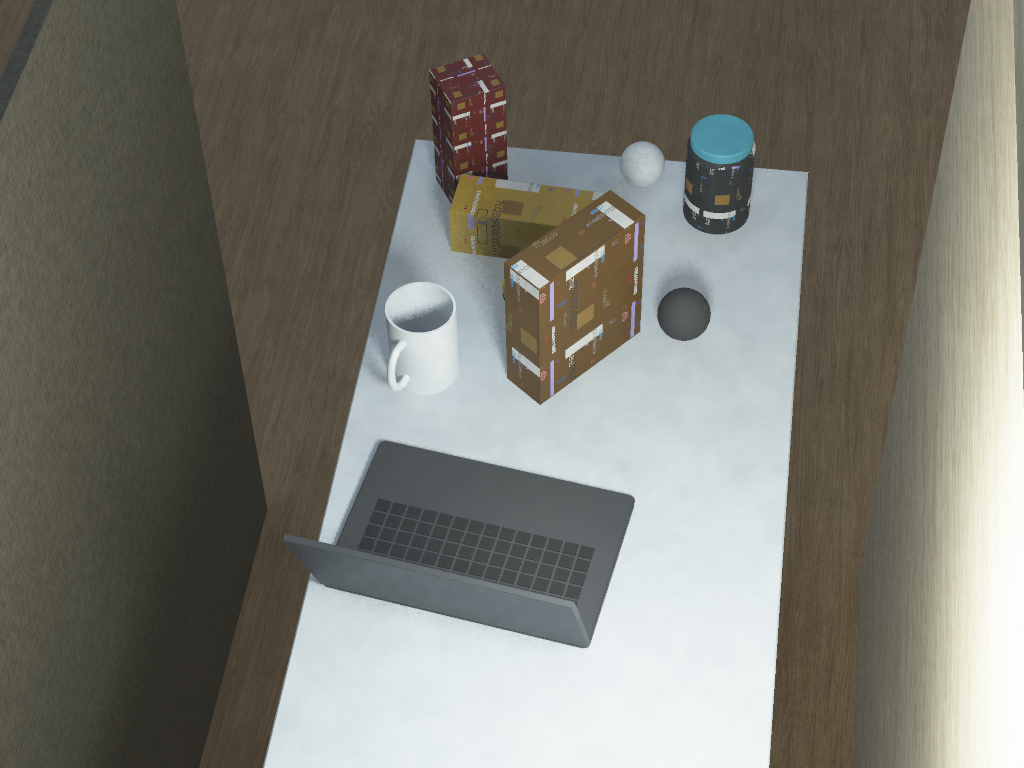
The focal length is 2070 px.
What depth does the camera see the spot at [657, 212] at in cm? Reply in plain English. The spot at [657, 212] lies at roughly 274 centimetres from the camera.
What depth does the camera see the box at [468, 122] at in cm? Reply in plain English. The box at [468, 122] lies at roughly 264 centimetres from the camera.
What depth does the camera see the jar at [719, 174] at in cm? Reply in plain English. The jar at [719, 174] lies at roughly 262 centimetres from the camera.
